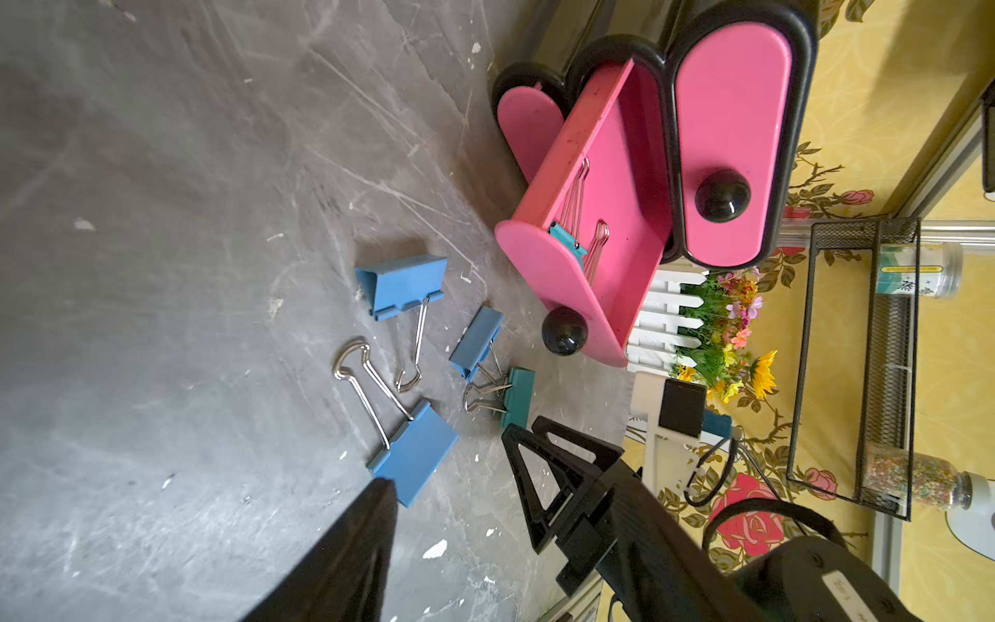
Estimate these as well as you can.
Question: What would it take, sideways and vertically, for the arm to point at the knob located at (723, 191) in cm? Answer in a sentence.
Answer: For the TCP to aim directly at the knob located at (723, 191), the required in-plane correction is 14.4 centimetres to the right and 4.7 centimetres up.

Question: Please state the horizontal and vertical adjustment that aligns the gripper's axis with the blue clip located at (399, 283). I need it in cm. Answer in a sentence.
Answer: Pointing the fingers straight at the blue clip located at (399, 283) calls for a shift of 5.5 centimetres to the left and 1.1 centimetres up.

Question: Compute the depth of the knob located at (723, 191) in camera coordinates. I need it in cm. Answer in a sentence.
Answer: From the viewpoint of this photo, the knob located at (723, 191) is 22.3 centimetres away.

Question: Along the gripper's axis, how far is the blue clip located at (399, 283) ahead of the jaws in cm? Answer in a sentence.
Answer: To be level with the blue clip located at (399, 283), the gripper must still advance 11.1 centimetres.

